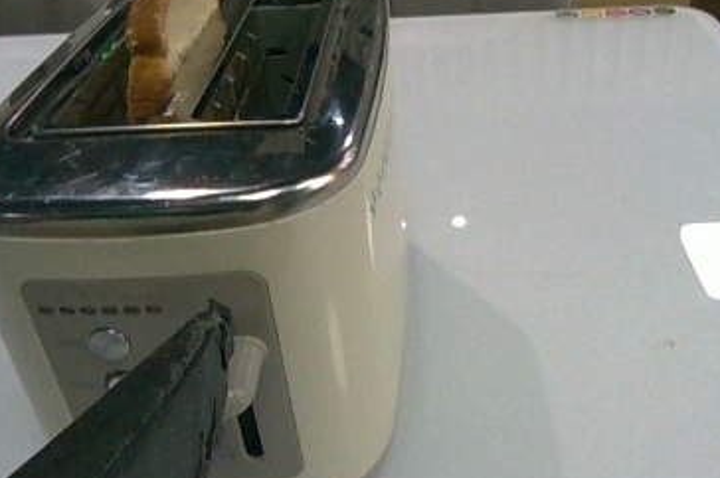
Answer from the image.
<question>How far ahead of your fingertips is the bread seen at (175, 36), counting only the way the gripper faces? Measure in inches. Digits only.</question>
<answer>9.1</answer>
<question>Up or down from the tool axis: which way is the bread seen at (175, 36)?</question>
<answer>down</answer>
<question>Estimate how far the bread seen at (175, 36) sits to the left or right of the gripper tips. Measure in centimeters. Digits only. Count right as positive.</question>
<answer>-12.8</answer>
